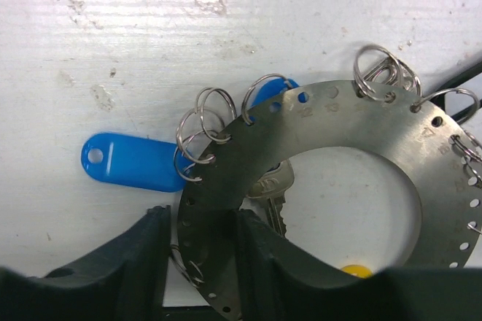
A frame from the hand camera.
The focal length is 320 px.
Would the horizontal pixel coordinate of the centre be larger than that of the blue plastic tag at x=131, y=160?
Answer:
Yes.
If this photo were printed on thin paper and viewed through the back against a light, would the blue plastic tag at x=131, y=160 appear to the left or right of the silver key at x=273, y=192?
Answer:
Right.
